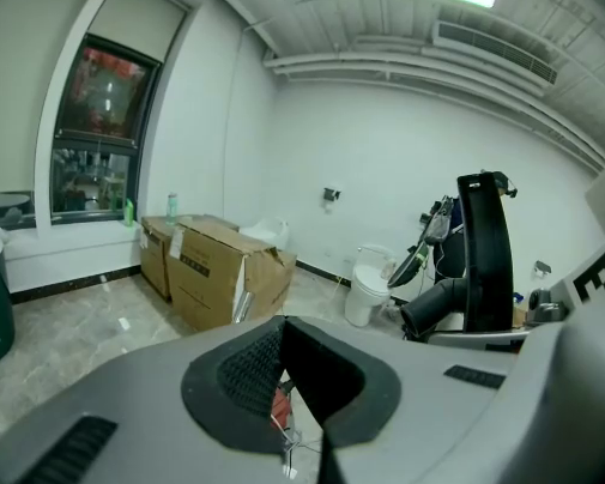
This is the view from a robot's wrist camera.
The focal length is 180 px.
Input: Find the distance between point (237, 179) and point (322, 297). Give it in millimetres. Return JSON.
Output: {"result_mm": 1636}
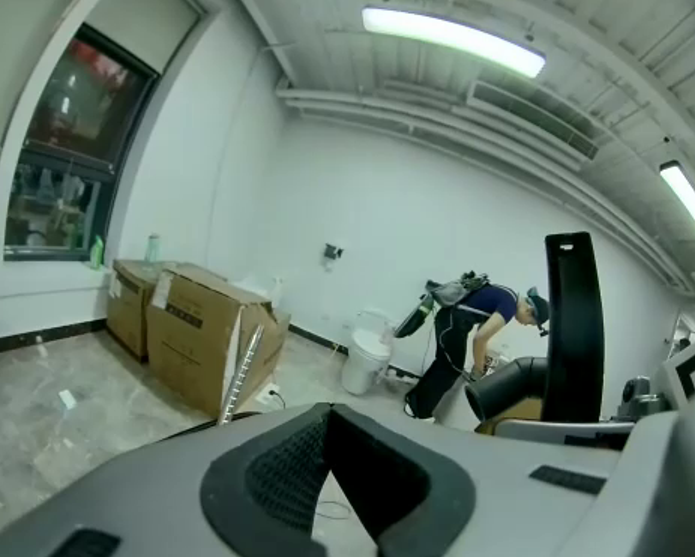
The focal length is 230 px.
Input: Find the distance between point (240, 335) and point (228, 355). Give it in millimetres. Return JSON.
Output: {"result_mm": 104}
